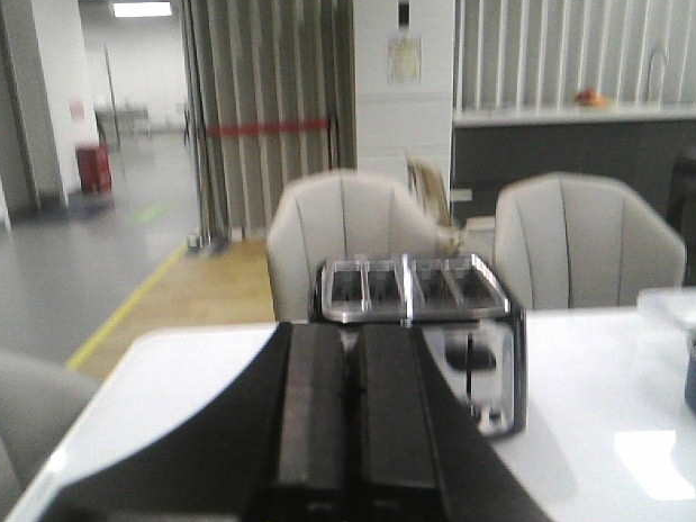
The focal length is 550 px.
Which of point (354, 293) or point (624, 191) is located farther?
point (624, 191)

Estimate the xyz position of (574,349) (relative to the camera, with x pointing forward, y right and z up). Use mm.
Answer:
(911, 369, -144)

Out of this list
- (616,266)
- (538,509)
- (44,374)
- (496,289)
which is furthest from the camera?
(616,266)

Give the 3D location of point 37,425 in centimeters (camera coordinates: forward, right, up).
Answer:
(76.1, -41.8, -22.1)

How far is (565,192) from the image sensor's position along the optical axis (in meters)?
1.549

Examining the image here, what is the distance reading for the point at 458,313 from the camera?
636mm

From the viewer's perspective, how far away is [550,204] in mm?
1532

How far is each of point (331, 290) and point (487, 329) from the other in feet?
0.680

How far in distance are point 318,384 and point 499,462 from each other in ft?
0.106

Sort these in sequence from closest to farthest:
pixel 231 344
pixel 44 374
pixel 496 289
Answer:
pixel 496 289 → pixel 44 374 → pixel 231 344

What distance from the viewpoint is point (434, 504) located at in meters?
0.072

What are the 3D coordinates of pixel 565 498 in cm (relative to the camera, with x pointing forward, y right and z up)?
(60.4, 23.2, -25.3)

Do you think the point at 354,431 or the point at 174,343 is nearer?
the point at 354,431

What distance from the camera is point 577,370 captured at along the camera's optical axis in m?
0.847

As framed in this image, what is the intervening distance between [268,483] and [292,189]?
64.67 inches

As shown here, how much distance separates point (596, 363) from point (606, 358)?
2.6 centimetres

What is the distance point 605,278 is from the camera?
4.939 feet

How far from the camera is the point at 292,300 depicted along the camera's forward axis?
1.499 m

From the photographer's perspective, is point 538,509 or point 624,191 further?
point 624,191

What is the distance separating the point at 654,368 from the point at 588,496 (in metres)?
0.326

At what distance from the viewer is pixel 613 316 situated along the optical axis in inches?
40.04

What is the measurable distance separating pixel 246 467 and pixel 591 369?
87.9cm

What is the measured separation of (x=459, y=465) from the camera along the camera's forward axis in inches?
3.00
